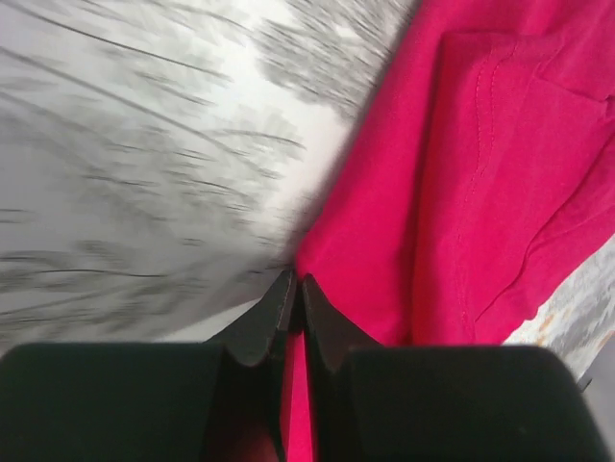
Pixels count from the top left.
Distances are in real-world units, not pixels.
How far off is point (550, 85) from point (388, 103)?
Roughly 9.4 centimetres.
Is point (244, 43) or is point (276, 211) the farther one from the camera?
Point (276, 211).
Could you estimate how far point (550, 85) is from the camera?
It's about 16.7 centimetres away.
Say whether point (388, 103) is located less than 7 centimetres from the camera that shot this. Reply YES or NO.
NO
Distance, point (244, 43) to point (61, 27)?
They're about 4.1 centimetres apart.
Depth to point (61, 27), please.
The depth is 7.8 centimetres.
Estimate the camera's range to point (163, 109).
Around 9.5 centimetres.
